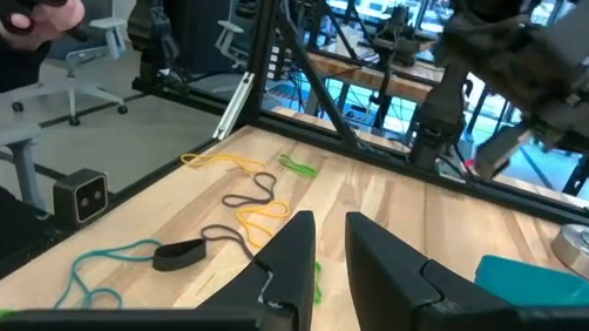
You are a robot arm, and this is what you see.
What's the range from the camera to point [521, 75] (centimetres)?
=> 31.1 centimetres
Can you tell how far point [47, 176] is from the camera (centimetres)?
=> 196.1 centimetres
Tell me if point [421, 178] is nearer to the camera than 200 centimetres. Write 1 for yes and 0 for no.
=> 1
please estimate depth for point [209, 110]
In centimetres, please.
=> 82.6 centimetres
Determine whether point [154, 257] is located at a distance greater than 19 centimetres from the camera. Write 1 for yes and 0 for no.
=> 1
